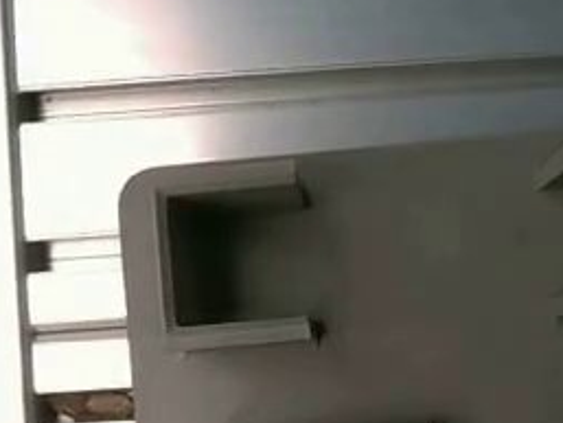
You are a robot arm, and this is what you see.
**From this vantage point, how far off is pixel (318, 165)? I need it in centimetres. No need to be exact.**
around 22 centimetres

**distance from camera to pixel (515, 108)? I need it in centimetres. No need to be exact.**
around 23 centimetres

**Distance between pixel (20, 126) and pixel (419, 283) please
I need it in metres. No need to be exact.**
around 0.11 metres

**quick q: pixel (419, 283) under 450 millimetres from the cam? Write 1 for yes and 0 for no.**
1

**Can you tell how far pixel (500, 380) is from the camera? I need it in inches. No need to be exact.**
around 8 inches

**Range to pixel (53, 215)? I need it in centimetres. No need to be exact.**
around 23 centimetres

